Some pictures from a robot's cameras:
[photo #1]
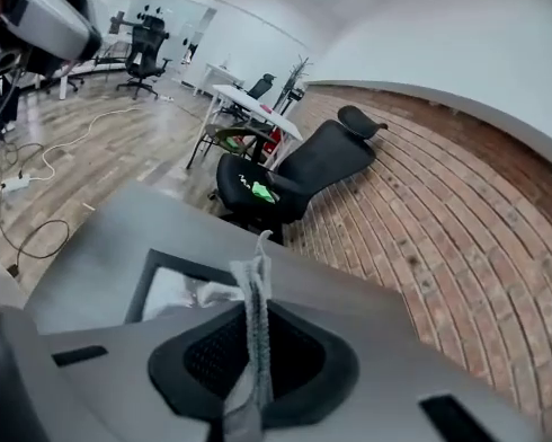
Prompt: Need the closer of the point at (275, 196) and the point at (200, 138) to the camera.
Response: The point at (275, 196).

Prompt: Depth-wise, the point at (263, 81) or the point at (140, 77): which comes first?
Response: The point at (140, 77).

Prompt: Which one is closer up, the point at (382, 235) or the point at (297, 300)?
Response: The point at (297, 300).

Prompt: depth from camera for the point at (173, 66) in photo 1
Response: Around 2.99 meters.

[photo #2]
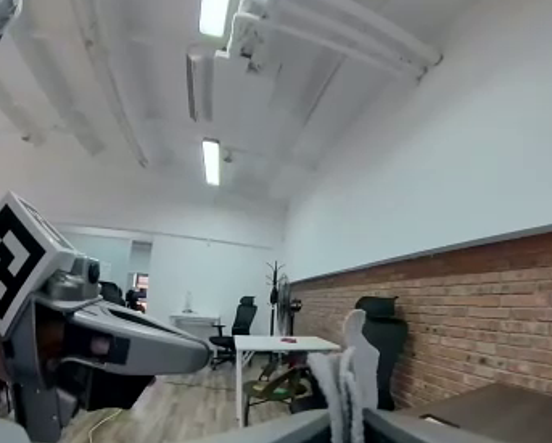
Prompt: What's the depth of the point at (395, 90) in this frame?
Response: Around 1.91 meters.

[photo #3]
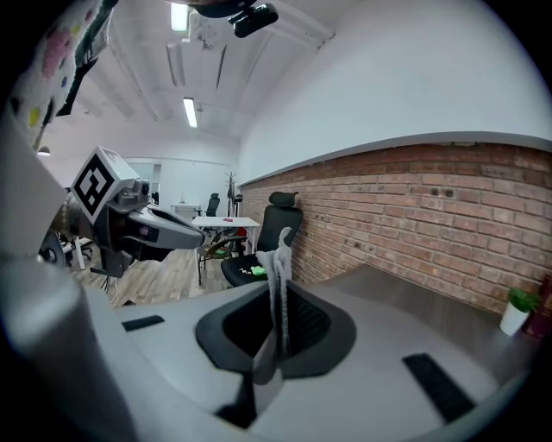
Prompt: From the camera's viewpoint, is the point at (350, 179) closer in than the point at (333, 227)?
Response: Yes.

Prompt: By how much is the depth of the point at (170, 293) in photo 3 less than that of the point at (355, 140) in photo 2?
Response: 1.44 meters.

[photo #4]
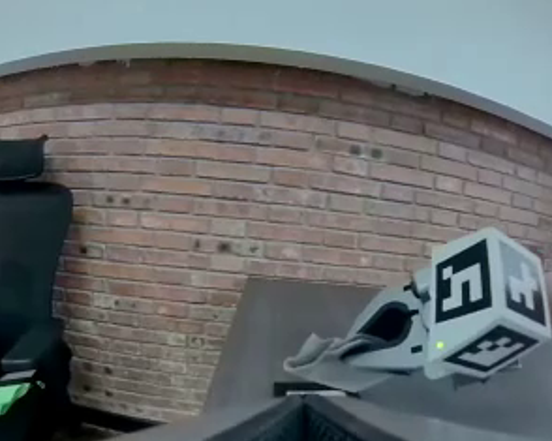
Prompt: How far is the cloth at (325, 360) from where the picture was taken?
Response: Around 0.27 meters.

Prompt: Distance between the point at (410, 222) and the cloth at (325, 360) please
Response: Around 0.76 meters.

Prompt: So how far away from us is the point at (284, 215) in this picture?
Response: Around 0.90 meters.

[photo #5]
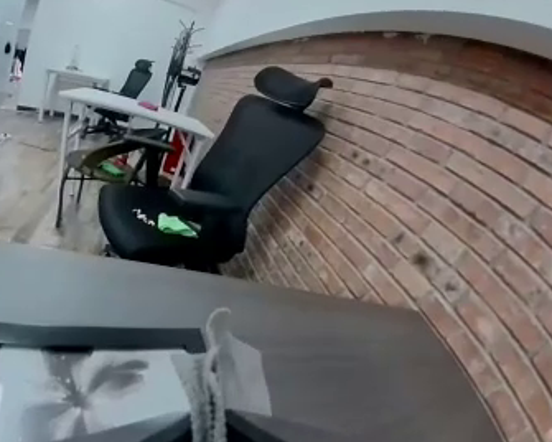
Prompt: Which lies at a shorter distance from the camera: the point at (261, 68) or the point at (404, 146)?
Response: The point at (404, 146).

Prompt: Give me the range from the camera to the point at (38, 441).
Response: Around 0.05 meters.

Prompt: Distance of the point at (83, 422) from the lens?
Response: Around 0.07 meters.

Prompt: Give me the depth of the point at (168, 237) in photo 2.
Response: Around 5.05 meters.

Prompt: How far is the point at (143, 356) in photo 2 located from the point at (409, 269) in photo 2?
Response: Around 1.65 meters.

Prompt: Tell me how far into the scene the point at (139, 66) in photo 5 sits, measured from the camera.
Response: Around 3.02 meters.

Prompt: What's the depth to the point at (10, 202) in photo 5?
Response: Around 1.10 meters.

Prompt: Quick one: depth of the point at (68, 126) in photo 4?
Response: Around 0.88 meters.

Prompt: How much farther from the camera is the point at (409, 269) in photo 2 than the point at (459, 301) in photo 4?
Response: 1.29 meters.

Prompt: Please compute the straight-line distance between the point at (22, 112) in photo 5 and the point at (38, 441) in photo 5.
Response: Around 5.05 meters.

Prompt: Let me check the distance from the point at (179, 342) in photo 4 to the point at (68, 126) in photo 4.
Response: Around 0.87 meters.

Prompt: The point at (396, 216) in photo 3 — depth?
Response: Around 0.55 meters.

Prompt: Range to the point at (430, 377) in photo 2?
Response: Around 1.00 meters.

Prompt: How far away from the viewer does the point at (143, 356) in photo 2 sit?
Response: Around 0.16 meters.

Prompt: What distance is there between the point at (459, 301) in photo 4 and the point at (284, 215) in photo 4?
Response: Around 0.75 meters.

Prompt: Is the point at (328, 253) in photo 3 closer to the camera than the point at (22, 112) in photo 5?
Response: Yes.

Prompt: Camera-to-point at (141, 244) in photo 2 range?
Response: Around 5.19 meters.

